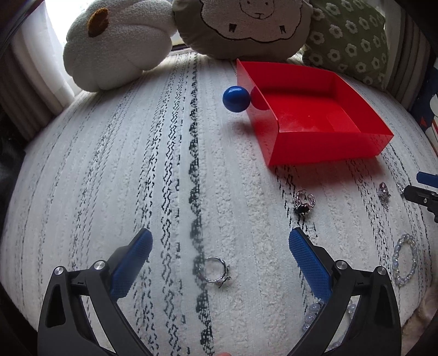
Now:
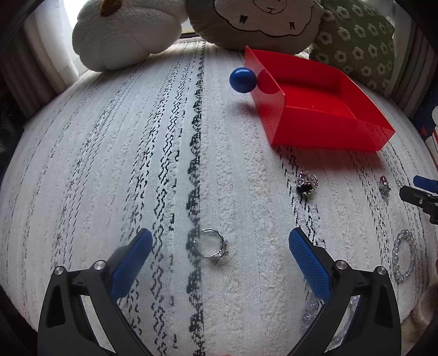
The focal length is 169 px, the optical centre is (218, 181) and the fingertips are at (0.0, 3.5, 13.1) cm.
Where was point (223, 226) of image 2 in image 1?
[225, 252]
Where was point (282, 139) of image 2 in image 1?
[279, 161]
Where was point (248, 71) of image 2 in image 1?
[241, 90]
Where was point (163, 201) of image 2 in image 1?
[168, 231]
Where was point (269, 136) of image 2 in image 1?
[265, 156]
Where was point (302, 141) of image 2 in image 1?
[299, 160]
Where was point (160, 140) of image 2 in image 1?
[159, 169]
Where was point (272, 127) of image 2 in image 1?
[268, 146]
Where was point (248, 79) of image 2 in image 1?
[241, 98]
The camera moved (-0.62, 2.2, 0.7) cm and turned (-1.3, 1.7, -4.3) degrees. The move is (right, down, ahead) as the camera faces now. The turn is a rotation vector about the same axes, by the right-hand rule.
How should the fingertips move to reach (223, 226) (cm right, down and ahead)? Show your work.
In image 1: (225, 252)
Lens distortion: too large to triangulate
Depth ≈ 12.9 cm
Right of the camera = (x - centre x) · depth / focal length = (223 - 218) · 12.9 / 169 = 0.4 cm
Down from the camera = (y - centre y) · depth / focal length = (226 - 181) · 12.9 / 169 = 3.4 cm
From the fingertips = (right, down, depth) - fingertips = (0.4, 3.4, 12.9) - (0.0, 3.5, 13.1) = (0.4, -0.1, -0.2) cm
Would closing now pinch that exact spot? yes
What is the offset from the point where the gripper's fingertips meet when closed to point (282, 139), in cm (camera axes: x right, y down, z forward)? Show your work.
In image 1: (279, 161)
Lens distortion: small
Without the rotation = (279, 161) rotated by (1.3, -1.7, 4.3) degrees = (275, 162)
Disparity in y = 162 - 139 = 23 px
Pixels from centre = 162 - 181 = -19 px
Depth = (focal length · move down - pixels from centre · move ahead) / disparity = (169 · 2.2 - (-19) · 0.7) / 23 = (371.8 - (-13.3)) / 23 = 385.1 / 23 = 16.7 cm
Right of the camera ≈ 6.9 cm
Down from the camera ≈ -4.5 cm
From the fingertips = (right, down, depth) - fingertips = (6.9, -4.5, 16.7) - (0.0, 3.5, 13.1) = (6.9, -8.0, 3.6) cm
Would closing now pinch that exact spot? no
